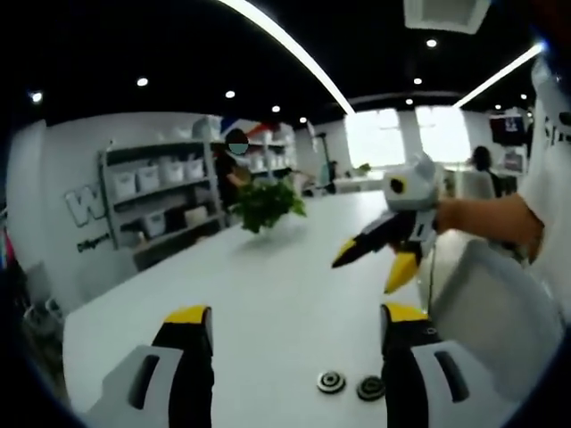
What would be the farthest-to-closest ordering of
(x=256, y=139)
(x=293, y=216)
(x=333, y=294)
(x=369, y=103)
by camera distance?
(x=369, y=103) → (x=256, y=139) → (x=293, y=216) → (x=333, y=294)

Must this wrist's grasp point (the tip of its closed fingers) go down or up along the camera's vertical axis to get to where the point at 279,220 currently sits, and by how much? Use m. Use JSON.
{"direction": "up", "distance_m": 0.050}

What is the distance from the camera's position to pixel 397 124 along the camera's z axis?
404.3 cm

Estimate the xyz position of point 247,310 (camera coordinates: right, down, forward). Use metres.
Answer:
(-0.114, 0.238, 0.442)

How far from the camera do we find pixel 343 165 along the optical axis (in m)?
4.97

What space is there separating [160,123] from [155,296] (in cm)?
262.3

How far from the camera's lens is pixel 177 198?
7.784 ft

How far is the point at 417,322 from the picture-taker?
72 millimetres

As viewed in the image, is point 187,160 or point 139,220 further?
point 187,160

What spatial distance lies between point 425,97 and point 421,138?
124.6cm

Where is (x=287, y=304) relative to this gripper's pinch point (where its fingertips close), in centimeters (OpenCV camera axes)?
(-1.4, 15.8, 33.0)

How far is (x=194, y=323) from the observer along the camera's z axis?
8.0cm

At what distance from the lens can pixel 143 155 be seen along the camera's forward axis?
170.3cm

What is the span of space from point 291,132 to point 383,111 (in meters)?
2.63

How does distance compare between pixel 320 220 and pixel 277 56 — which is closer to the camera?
pixel 320 220

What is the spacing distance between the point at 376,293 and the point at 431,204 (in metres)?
0.29

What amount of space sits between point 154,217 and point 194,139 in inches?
42.71

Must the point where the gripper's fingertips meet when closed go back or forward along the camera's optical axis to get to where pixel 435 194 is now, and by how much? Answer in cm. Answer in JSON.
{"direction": "forward", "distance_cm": 8.8}

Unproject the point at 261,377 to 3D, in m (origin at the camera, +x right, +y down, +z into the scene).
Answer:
(-0.052, 0.276, 0.241)

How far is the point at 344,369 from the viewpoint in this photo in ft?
0.77

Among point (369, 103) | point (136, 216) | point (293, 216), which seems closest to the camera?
point (293, 216)

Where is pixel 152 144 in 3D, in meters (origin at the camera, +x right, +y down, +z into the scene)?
(-1.525, -0.808, 1.542)

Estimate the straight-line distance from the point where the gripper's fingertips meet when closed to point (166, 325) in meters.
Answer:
0.08

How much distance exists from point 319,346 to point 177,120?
318.6 cm

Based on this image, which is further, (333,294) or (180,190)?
(180,190)

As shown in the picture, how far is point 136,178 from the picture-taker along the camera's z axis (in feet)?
4.85

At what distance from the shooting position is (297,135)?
5.12 metres
